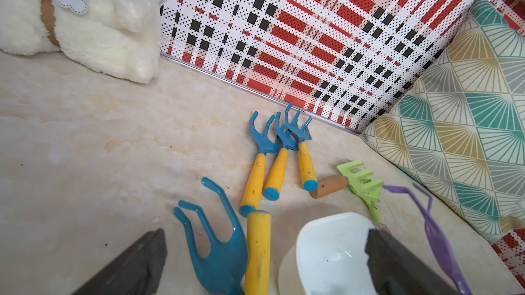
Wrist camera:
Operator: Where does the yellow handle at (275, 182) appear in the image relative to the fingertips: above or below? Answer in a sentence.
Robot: The yellow handle at (275, 182) appears above the fingertips in the image.
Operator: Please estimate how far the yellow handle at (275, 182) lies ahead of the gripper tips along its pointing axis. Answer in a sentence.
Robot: In the pointing direction, the distance still to close between the jaws and the yellow handle at (275, 182) is 19.3 centimeters.
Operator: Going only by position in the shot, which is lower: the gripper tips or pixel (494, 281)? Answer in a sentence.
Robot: In the shot, pixel (494, 281) appears lower than the gripper tips.
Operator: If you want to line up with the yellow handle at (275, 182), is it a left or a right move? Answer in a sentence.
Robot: Compared with the jaws, the yellow handle at (275, 182) is off to the right.
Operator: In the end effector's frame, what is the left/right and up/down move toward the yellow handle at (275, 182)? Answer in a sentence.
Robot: To line the gripper up with the yellow handle at (275, 182) in its own frame, it should move 1.7 centimeters right and 14.3 centimeters down.
